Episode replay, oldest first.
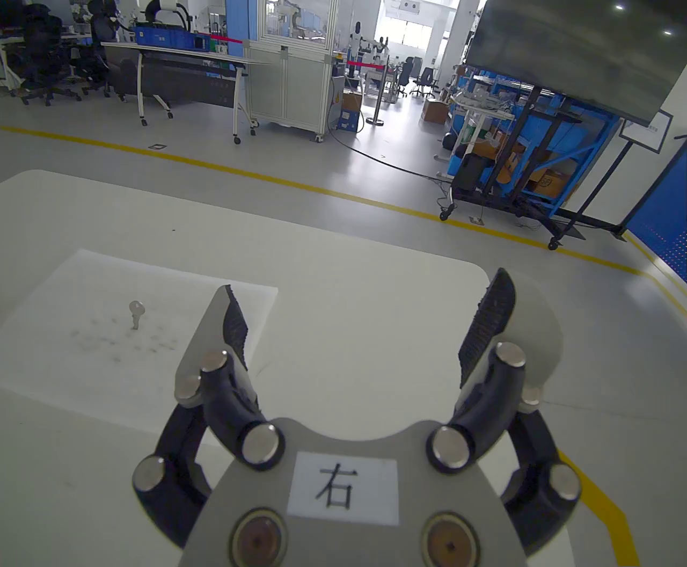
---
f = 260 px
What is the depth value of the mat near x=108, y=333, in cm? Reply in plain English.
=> The distance between the lens and the mat near x=108, y=333 is 28.2 centimetres.
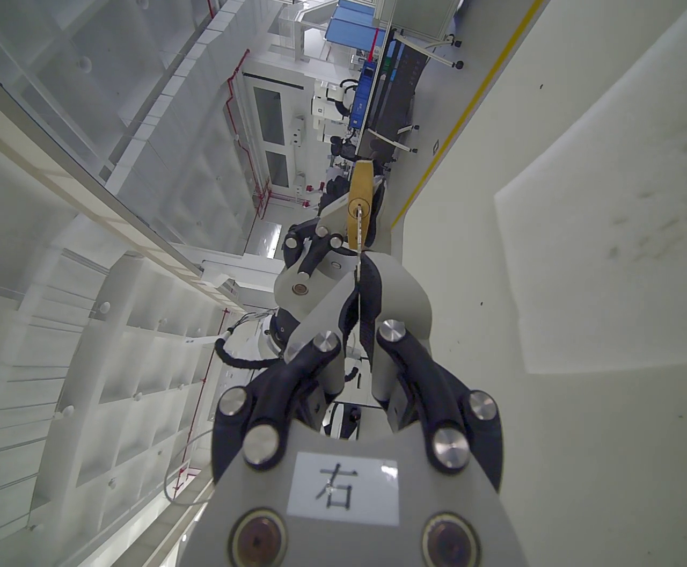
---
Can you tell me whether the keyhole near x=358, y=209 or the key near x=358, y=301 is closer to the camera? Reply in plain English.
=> For the keyhole near x=358, y=209 versus the key near x=358, y=301, closer to the camera is the key.
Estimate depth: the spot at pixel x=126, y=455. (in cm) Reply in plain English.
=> The spot at pixel x=126, y=455 lies at roughly 349.9 centimetres from the camera.
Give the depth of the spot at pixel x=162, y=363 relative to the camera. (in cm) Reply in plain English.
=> The picture puts the spot at pixel x=162, y=363 at a depth of 425.9 centimetres.
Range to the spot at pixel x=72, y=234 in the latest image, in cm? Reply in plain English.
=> The camera sees the spot at pixel x=72, y=234 in the latest image at a depth of 241.5 centimetres.
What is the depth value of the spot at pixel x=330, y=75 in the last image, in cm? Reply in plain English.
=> From where the picture was taken, the spot at pixel x=330, y=75 in the last image is about 435.1 centimetres away.
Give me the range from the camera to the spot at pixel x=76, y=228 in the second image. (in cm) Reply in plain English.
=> Measured from the camera, the spot at pixel x=76, y=228 in the second image is 243.8 centimetres away.
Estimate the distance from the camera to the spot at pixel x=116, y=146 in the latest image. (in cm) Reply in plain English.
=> Seen from the camera, the spot at pixel x=116, y=146 in the latest image lies at a depth of 277.0 centimetres.
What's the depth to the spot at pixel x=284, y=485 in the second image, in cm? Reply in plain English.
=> The depth of the spot at pixel x=284, y=485 in the second image is 5.3 centimetres.
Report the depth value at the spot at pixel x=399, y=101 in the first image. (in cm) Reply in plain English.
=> In camera coordinates, the spot at pixel x=399, y=101 in the first image has a depth of 491.2 centimetres.
